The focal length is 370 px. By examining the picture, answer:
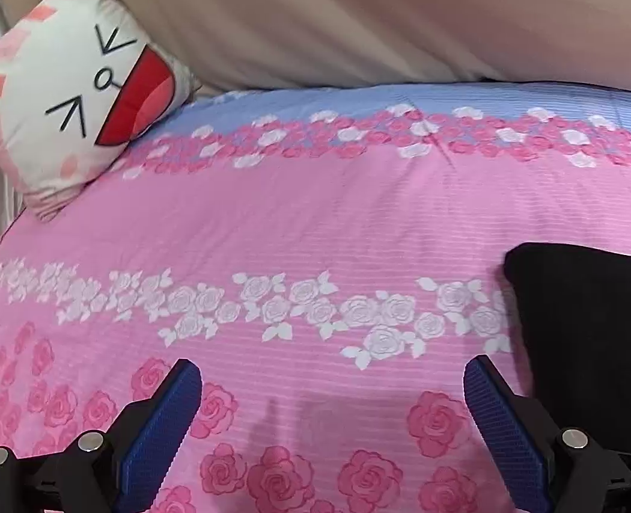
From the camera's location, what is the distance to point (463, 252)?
26.0 cm

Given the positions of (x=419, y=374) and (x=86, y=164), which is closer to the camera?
(x=419, y=374)

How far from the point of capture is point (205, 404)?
8.41 inches

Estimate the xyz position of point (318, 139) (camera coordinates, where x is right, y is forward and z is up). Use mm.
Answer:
(2, 430, 140)

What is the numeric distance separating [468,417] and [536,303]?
84mm

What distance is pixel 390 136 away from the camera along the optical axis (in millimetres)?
404

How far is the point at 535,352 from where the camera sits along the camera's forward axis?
0.18 meters

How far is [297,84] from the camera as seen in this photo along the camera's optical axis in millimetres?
547

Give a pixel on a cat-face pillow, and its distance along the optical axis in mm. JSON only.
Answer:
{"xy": [73, 88], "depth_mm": 422}

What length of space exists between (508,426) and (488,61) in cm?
49.2

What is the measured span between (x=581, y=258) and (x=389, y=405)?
6.53 inches

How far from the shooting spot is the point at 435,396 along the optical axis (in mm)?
190

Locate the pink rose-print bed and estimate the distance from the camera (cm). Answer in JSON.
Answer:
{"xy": [307, 227], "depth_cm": 31.6}

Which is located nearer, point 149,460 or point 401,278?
point 149,460

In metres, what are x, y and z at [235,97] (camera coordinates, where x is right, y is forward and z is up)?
(-0.138, 0.586, 0.272)

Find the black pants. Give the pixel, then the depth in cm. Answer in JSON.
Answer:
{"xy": [626, 341], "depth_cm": 16.7}

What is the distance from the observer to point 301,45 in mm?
472

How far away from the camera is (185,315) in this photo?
0.27 metres

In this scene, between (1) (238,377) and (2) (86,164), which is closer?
(1) (238,377)

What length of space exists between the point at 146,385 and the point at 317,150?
0.988 ft
